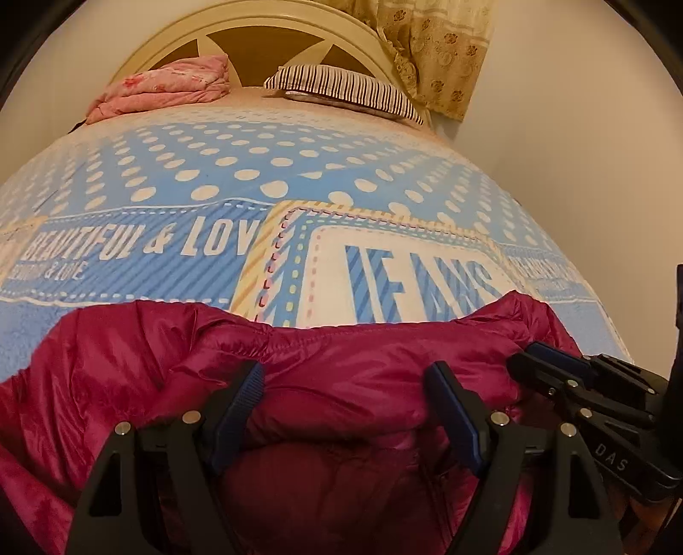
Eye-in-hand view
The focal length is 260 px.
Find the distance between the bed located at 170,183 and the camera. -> 23 cm
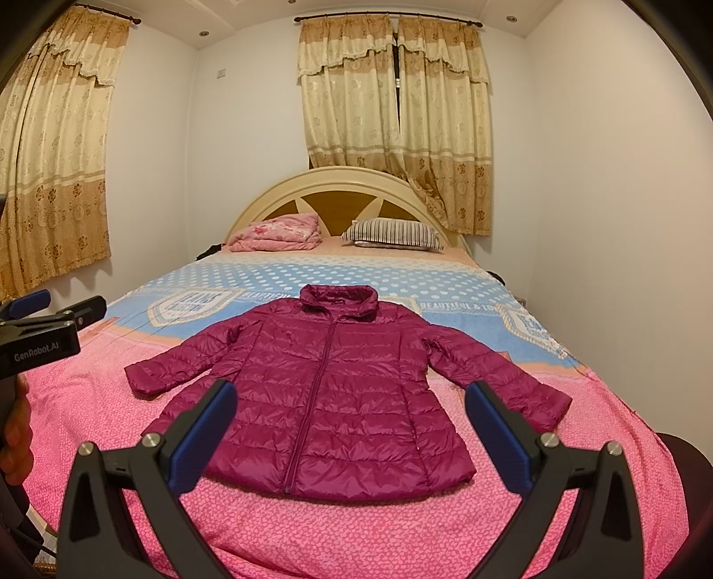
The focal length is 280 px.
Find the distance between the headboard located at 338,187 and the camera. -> 188 cm
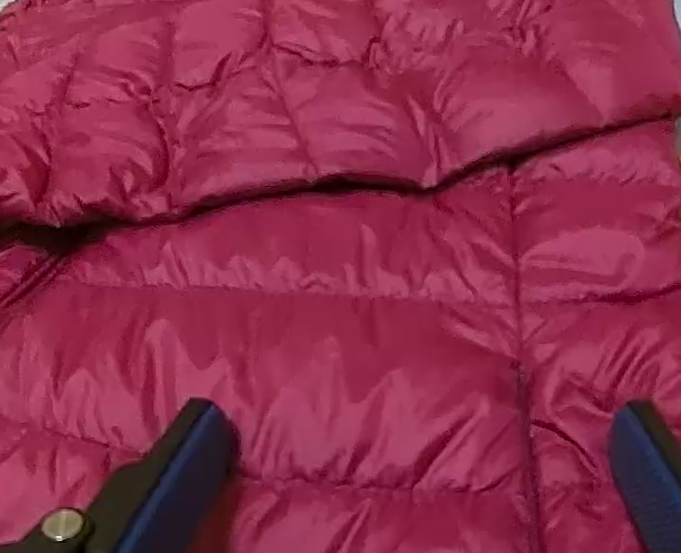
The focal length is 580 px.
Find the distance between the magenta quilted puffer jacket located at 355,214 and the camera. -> 16 cm
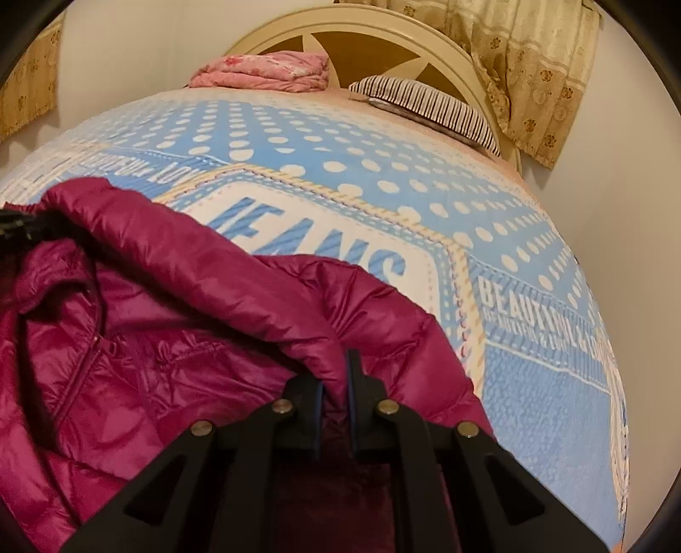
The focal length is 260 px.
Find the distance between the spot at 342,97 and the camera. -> 87 cm
